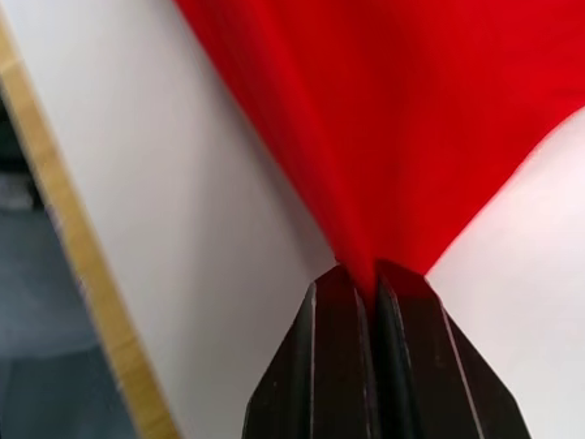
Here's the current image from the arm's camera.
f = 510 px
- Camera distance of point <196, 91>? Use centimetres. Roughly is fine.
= 13
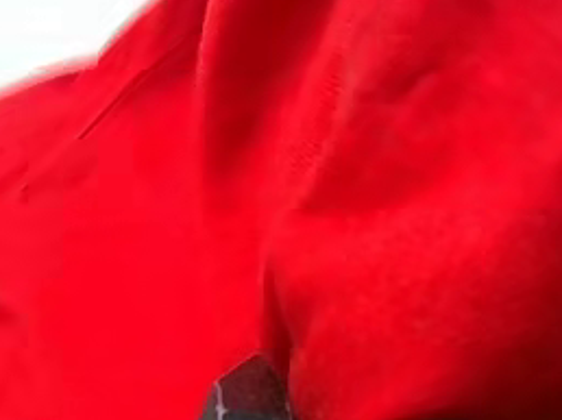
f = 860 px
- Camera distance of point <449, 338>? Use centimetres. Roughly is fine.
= 6
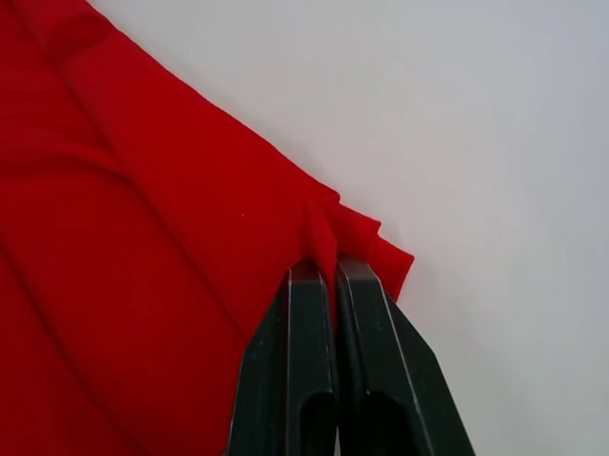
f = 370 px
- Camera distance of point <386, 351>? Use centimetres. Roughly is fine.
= 6
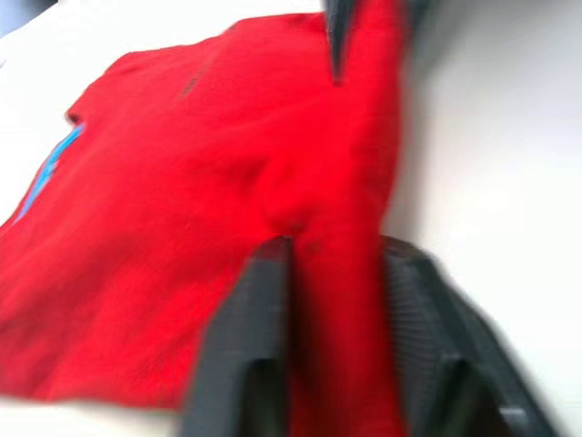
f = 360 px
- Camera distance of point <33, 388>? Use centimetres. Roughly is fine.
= 12
